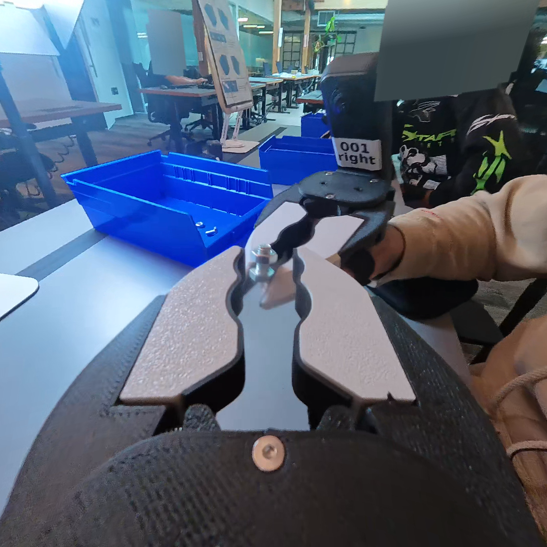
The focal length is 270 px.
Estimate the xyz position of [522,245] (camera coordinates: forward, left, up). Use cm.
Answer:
(32.3, -29.5, 3.4)

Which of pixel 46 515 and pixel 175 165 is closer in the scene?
pixel 46 515

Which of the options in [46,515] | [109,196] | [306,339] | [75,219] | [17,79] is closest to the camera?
[46,515]

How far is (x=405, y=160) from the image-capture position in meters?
0.948

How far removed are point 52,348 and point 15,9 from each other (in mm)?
599

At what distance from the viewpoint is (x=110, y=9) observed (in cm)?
454.3

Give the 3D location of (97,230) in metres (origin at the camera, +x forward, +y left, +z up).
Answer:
(0.503, 0.331, 0.081)

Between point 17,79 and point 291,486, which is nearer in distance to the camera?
point 291,486

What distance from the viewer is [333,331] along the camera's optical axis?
0.082m

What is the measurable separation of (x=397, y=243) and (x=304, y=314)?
0.234m

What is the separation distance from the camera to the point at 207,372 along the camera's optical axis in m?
0.069

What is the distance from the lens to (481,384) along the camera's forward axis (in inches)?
11.84

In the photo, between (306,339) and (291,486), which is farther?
(306,339)

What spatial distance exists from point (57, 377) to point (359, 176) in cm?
34.8

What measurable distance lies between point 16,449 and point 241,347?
0.277 meters

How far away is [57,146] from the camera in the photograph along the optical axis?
117.56 inches

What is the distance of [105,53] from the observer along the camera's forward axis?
15.286 ft

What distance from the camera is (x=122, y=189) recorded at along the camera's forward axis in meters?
0.537

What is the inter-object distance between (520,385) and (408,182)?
876 mm

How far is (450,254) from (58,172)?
360.8 cm

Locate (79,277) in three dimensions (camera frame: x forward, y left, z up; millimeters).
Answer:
(394, 285, -6)

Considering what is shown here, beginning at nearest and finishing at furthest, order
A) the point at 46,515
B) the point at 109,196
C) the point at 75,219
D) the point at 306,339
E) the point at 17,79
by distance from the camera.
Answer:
the point at 46,515 < the point at 306,339 < the point at 109,196 < the point at 75,219 < the point at 17,79

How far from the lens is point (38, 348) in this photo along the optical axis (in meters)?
0.297
